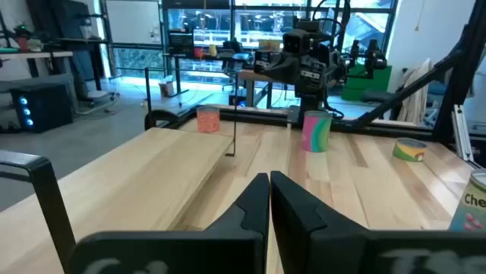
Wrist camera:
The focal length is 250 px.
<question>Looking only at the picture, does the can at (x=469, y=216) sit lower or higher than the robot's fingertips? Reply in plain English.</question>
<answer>The can at (x=469, y=216) is lower in the picture.</answer>
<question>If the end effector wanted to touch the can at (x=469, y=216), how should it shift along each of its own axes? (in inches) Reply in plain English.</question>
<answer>10.5 in right, 5.4 in down and 6.1 in forward in the gripper frame.</answer>
